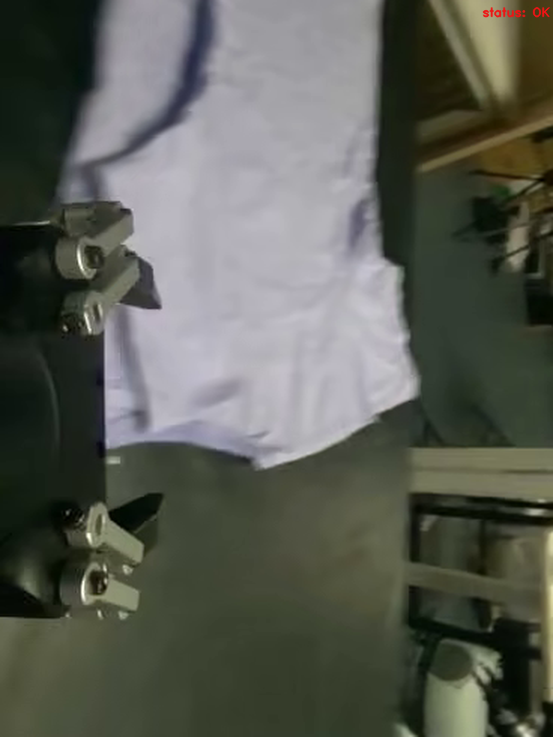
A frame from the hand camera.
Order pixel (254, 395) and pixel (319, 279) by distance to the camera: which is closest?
Comparing pixel (254, 395) with pixel (319, 279), the nearer to the camera is pixel (254, 395).
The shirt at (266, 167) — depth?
In this image, the depth of the shirt at (266, 167) is roughly 0.40 m.
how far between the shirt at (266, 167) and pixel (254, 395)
Measured point to point, the shirt at (266, 167) and pixel (254, 395) are 0.18 m apart.
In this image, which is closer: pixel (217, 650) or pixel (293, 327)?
Of pixel (217, 650) and pixel (293, 327), the camera is closer to pixel (217, 650).
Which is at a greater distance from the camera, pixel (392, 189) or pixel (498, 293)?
Seen from the camera, of pixel (392, 189) and pixel (498, 293) the further one is pixel (498, 293).
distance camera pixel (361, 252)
Pixel (361, 252) appears at a camera distance of 0.51 m.
